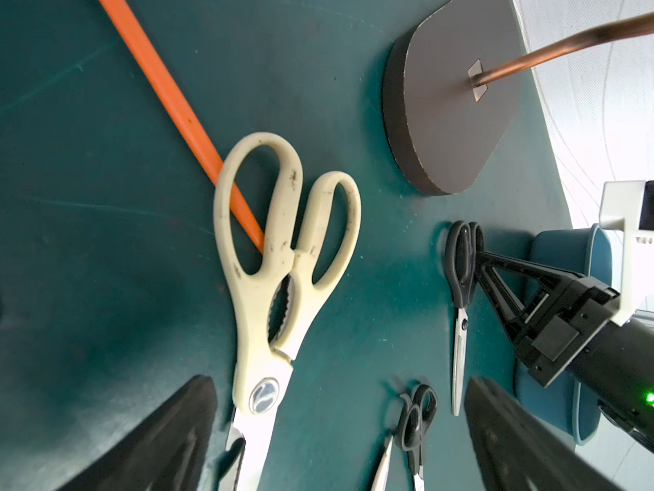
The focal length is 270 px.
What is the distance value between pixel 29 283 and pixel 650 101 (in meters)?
0.578

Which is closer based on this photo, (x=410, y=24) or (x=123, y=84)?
(x=123, y=84)

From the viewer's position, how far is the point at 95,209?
0.331 feet

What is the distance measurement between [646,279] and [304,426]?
22.4 cm

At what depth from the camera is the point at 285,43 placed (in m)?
0.139

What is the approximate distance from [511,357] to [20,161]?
424mm

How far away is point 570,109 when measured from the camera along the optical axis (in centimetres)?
36.7

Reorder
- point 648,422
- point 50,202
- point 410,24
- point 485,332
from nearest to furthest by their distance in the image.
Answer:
1. point 50,202
2. point 648,422
3. point 410,24
4. point 485,332

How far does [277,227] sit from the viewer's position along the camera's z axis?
0.417ft

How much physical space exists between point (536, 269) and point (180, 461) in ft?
0.818

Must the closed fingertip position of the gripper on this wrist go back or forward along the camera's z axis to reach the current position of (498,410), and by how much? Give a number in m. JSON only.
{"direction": "back", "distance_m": 0.020}

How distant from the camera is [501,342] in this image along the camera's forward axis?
1.006ft

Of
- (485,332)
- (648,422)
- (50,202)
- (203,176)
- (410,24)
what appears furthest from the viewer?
(485,332)

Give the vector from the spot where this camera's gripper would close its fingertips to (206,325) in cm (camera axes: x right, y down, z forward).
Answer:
(-5.8, -1.5, 2.7)

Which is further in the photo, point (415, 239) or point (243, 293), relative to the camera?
point (415, 239)

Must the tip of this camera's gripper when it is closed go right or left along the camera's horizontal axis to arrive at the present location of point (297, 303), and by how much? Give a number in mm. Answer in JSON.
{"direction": "left", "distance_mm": 20}

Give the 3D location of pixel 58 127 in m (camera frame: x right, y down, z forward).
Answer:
(-0.089, -0.036, 0.095)

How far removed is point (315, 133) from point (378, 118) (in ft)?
0.176

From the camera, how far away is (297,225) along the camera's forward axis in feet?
0.483

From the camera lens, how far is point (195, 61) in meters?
0.116

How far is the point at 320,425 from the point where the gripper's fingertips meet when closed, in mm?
82

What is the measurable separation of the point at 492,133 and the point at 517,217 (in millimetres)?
140

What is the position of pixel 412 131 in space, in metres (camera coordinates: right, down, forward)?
(0.055, -0.068, 0.171)

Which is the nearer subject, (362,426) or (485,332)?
(362,426)

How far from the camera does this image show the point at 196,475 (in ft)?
0.284

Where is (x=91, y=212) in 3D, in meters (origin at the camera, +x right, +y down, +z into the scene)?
(-0.082, -0.011, 0.100)

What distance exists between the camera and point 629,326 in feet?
0.553
